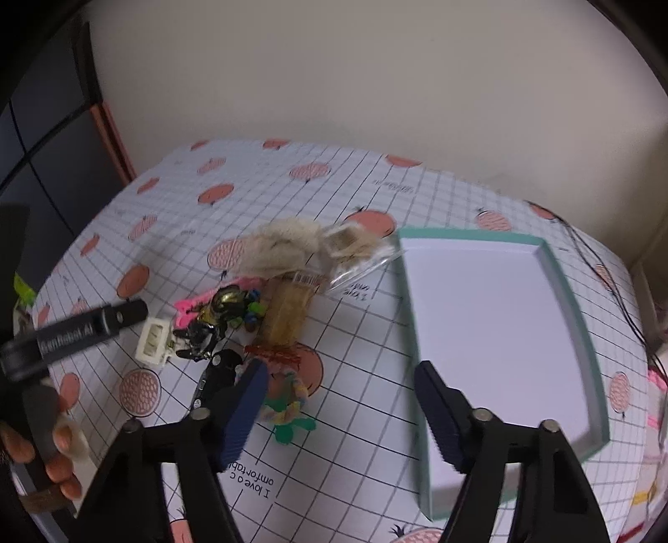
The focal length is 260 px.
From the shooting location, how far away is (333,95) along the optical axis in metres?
0.430

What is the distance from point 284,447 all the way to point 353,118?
1.884 ft

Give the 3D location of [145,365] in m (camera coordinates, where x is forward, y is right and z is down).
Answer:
(0.229, -0.224, 0.083)

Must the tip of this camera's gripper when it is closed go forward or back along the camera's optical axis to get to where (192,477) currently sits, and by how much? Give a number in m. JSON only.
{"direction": "back", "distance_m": 0.084}

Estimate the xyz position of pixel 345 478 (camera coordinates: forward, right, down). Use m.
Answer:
(0.172, 0.006, 0.152)

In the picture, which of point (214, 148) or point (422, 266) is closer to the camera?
point (422, 266)

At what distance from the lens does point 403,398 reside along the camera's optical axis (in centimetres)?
20.9

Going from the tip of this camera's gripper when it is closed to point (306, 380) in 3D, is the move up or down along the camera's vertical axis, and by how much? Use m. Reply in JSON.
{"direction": "down", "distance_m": 0.042}

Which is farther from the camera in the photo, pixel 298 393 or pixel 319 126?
pixel 319 126

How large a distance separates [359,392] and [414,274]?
0.143 meters

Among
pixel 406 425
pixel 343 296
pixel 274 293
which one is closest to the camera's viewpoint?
pixel 406 425

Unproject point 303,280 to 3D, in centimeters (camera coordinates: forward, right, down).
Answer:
(25.3, -3.4, -1.4)

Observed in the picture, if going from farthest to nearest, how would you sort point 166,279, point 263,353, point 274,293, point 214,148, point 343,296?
point 214,148
point 166,279
point 343,296
point 274,293
point 263,353

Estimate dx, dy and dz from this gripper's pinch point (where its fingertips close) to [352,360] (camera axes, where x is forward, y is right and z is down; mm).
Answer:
(103, 13, 25)

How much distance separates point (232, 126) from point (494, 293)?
764mm

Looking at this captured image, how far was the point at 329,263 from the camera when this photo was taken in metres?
0.265

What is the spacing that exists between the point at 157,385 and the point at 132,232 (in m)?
0.338

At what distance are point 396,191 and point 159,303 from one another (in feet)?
1.252

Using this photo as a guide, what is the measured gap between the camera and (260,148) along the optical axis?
50.3 centimetres

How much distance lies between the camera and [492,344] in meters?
0.227

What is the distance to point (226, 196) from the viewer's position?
0.397 m

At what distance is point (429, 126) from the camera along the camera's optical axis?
0.405 m

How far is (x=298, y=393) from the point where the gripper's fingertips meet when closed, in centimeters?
8.8

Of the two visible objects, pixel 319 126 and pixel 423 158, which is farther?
pixel 319 126

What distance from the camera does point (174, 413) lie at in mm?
201

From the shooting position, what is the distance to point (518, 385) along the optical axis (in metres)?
0.200

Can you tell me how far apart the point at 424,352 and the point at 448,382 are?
0.123ft
